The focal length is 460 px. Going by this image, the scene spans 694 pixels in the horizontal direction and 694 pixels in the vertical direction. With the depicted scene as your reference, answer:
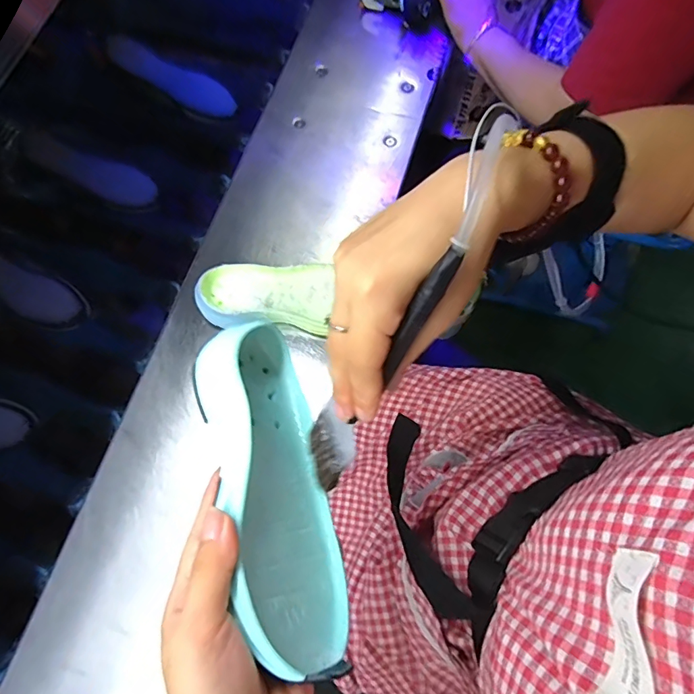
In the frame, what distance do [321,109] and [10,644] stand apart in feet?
2.64

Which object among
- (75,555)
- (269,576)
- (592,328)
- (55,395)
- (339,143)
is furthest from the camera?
(592,328)

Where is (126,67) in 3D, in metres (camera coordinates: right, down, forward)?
(-0.341, -0.433, 0.708)

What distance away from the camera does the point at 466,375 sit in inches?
22.02

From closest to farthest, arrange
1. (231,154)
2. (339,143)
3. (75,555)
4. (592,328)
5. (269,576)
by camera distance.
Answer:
(269,576) < (75,555) < (339,143) < (231,154) < (592,328)

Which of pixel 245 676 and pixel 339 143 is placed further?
pixel 339 143

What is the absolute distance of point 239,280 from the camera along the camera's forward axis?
22.37 inches

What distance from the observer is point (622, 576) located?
0.648ft

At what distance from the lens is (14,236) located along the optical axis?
68.7 centimetres

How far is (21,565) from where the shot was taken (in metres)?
0.53

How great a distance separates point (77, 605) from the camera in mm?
485

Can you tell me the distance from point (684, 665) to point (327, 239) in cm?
54.1

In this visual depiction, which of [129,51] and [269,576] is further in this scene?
[129,51]

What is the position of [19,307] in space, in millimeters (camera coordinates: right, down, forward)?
(-443, -53, 618)

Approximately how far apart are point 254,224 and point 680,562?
566mm

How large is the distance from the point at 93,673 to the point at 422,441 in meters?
0.41

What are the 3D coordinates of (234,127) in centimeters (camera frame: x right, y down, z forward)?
(-18.8, -36.5, 76.3)

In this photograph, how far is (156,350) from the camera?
1.898 ft

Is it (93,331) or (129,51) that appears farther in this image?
(129,51)

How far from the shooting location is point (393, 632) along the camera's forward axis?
1.433ft

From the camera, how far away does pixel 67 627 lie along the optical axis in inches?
18.84

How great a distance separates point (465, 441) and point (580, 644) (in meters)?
0.27

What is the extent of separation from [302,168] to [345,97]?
0.483 ft
